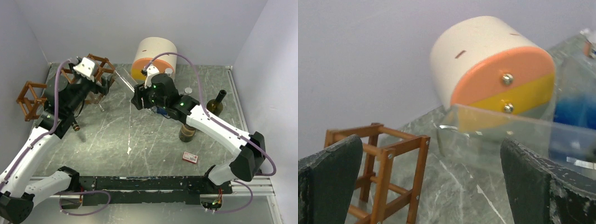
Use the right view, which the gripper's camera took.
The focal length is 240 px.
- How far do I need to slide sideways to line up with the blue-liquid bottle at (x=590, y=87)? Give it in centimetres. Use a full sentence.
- The sideways correction needed to align the end effector with the blue-liquid bottle at (x=590, y=87) is 20.6 cm right.
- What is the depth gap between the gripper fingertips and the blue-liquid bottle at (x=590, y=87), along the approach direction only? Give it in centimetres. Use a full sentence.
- For the fingertips to be even with the blue-liquid bottle at (x=590, y=87), the arm must advance 14.9 cm.
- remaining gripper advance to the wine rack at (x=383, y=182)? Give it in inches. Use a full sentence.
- For the fingertips to be even with the wine rack at (x=383, y=182), the arm must advance 2.4 in.
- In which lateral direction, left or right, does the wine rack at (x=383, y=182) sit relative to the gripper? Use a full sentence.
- Horizontally, the wine rack at (x=383, y=182) is offset from the gripper to the left.
